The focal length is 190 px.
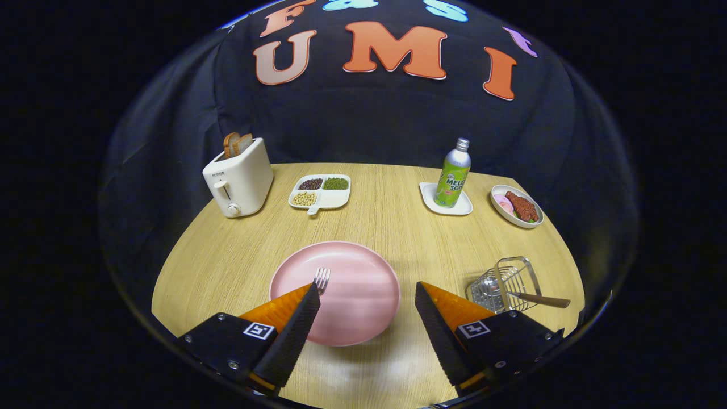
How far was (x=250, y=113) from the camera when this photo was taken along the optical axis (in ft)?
1.935

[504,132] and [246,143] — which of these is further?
[504,132]

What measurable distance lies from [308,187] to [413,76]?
0.563m

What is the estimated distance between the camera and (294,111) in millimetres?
596

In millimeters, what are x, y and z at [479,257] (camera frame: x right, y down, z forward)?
(231, 107, 322)

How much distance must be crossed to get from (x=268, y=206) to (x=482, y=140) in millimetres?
818

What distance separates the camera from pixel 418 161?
2.338ft

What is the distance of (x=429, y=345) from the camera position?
19.0 centimetres

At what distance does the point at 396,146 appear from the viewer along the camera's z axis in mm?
677

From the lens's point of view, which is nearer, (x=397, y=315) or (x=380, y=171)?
(x=397, y=315)

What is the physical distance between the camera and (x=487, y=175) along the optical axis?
62.7cm

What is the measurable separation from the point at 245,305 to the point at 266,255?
12.6cm

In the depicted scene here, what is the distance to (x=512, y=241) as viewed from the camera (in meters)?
0.348

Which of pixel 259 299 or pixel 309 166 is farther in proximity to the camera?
pixel 309 166

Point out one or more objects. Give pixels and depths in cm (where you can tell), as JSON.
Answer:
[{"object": "pink plate", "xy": [358, 307], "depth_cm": 24.6}, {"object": "table", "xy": [392, 227], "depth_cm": 39.4}, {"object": "wire cutlery holder", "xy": [509, 284]}]

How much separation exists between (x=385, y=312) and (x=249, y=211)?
391mm

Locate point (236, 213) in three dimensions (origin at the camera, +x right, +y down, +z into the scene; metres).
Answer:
(-0.312, 0.003, 0.367)

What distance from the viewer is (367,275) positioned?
0.291m
